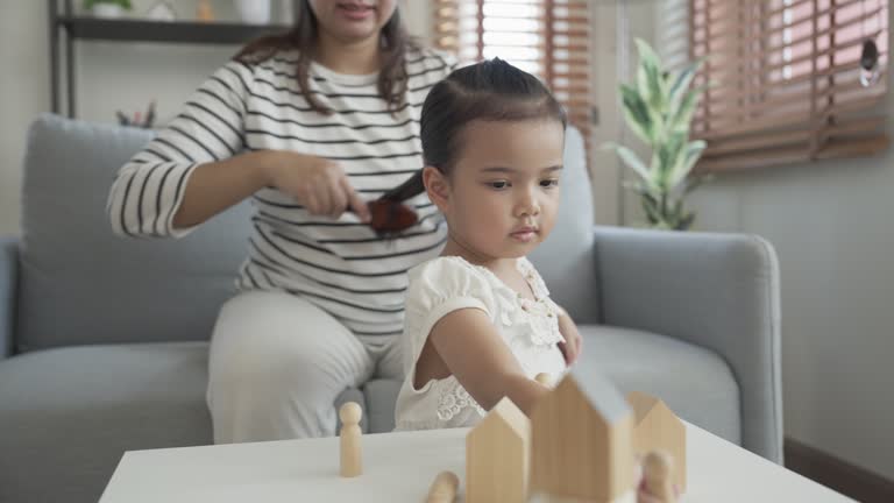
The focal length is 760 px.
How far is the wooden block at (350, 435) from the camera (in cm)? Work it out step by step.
Edge pixels: (350, 401), (350, 477)
True size ≈ 6.1 cm
Size in pixels = 477 - 401 = 76 px
Depth = focal length · true size / size in pixels = 760 · 6.1 / 76 = 61.0 cm
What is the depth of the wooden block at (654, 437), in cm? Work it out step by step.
Edge pixels: (630, 392), (682, 493)
True size ≈ 8.3 cm
Size in pixels = √((682 - 630)² + (493 - 392)²) = 114 px
Depth = focal length · true size / size in pixels = 760 · 8.3 / 114 = 55.3 cm
